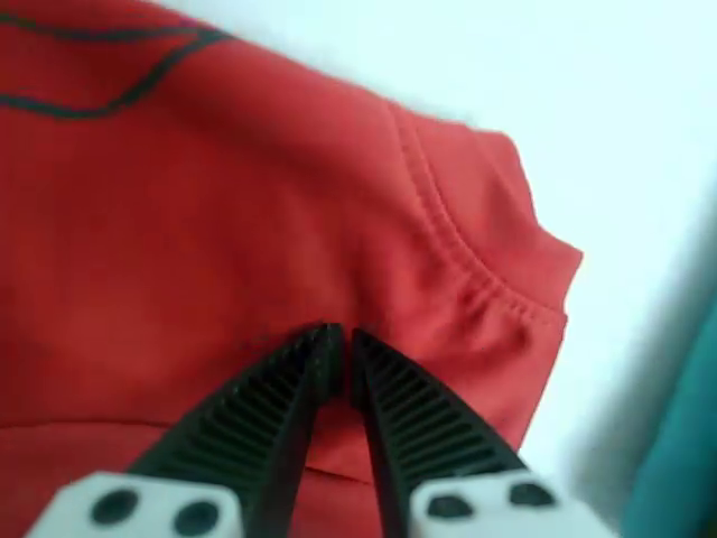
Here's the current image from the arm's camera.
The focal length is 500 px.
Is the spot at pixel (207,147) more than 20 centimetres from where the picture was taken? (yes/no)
No
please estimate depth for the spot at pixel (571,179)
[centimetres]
Roughly 13.5 centimetres.
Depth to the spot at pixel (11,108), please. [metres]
Estimated at 0.115 metres.
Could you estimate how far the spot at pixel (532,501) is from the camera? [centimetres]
7.6 centimetres, roughly.
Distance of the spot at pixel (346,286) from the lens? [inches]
The camera is 5.1 inches from the spot at pixel (346,286).
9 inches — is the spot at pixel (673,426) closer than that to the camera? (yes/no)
Yes
